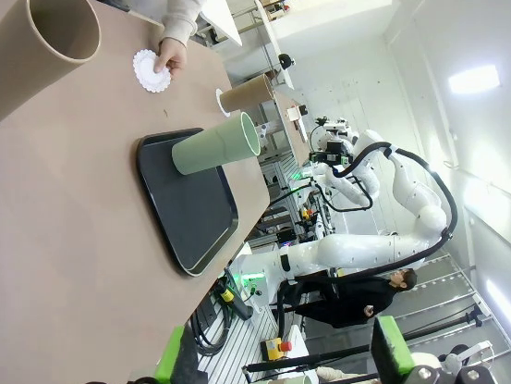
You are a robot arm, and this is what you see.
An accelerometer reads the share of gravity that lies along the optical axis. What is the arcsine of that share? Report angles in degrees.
16
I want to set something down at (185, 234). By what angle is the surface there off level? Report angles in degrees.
1
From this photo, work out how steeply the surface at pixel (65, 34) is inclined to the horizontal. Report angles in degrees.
87
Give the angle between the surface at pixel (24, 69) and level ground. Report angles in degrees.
85
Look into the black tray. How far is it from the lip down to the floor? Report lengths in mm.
11
